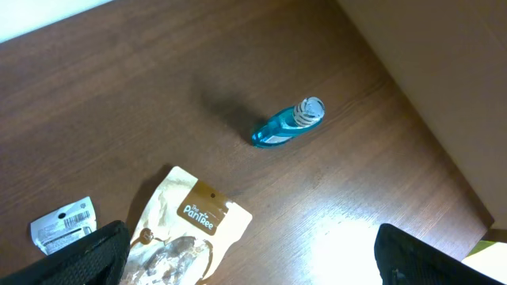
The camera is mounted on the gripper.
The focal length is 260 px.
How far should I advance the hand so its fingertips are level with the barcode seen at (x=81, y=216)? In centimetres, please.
22.3 centimetres.
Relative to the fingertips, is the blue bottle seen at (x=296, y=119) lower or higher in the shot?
Higher.
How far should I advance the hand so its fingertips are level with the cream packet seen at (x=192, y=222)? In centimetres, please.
22.9 centimetres.
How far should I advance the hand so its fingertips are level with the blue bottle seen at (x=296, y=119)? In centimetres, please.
24.3 centimetres.
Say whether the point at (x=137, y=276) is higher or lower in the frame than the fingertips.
Lower.
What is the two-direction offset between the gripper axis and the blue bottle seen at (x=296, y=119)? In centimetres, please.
5.7 centimetres to the right, then 4.1 centimetres down.
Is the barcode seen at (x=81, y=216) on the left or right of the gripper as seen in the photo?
Left.
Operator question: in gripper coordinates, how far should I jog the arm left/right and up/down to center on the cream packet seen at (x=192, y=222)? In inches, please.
3.5 inches to the left, then 7.9 inches down.
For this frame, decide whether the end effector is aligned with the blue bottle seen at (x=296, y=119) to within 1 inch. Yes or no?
No.
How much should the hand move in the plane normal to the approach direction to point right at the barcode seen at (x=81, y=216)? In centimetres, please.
25.1 centimetres to the left, then 18.5 centimetres down.
